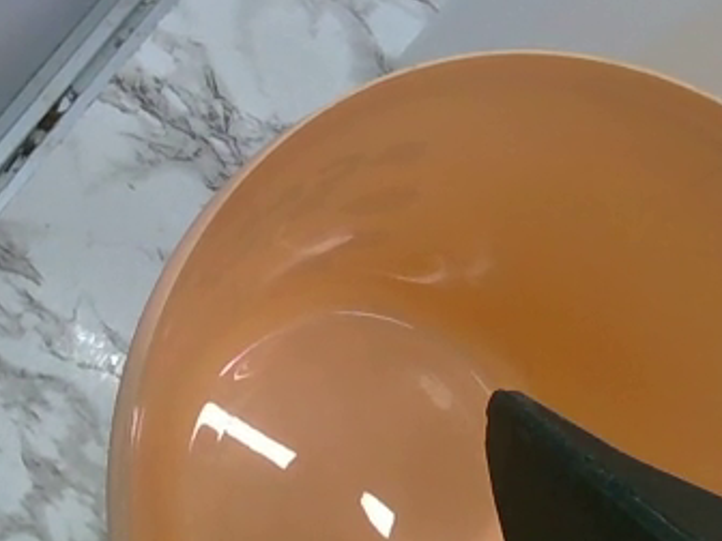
**Question:** How far does the camera sit from pixel (665, 252) in m?
**Answer:** 0.299 metres.

**Question:** How far does the camera sit from pixel (581, 13) in m?
**Answer:** 0.332 metres.

**Question:** How far does the camera sit from pixel (576, 5) in m?
**Answer:** 0.334 metres.

